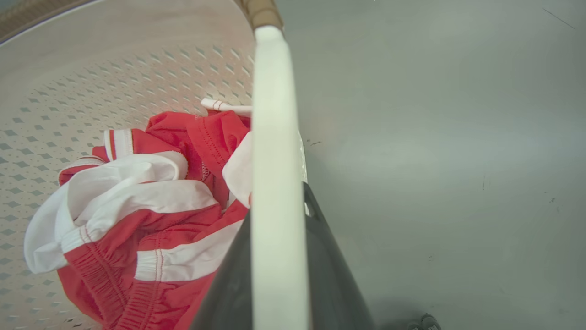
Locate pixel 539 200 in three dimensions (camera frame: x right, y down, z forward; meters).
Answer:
(0.312, 0.019, 0.271)

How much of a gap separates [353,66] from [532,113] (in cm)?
23.9

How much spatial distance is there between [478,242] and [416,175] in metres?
0.117

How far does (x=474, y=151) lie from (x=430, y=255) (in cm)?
15.1

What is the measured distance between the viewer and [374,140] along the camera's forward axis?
0.332m

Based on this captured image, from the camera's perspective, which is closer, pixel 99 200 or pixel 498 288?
pixel 99 200

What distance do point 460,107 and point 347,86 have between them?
0.507 feet

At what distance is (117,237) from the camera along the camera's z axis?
0.149m

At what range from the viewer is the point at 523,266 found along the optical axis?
0.278 metres

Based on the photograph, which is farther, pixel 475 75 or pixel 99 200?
pixel 475 75

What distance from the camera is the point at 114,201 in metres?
0.149

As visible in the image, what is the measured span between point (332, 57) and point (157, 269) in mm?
348

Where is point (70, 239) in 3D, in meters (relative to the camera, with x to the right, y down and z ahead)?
(-0.146, 0.036, 0.143)

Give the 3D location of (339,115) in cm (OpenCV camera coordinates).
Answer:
(7.1, -10.5, 34.4)

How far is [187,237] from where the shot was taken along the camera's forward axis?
0.161 m

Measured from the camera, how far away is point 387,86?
32.1 centimetres

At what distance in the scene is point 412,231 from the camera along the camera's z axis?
318 millimetres

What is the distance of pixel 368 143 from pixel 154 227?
289mm

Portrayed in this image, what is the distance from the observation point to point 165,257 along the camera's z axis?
5.90 inches

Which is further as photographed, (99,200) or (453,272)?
(453,272)

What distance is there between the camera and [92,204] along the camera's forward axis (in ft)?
0.514
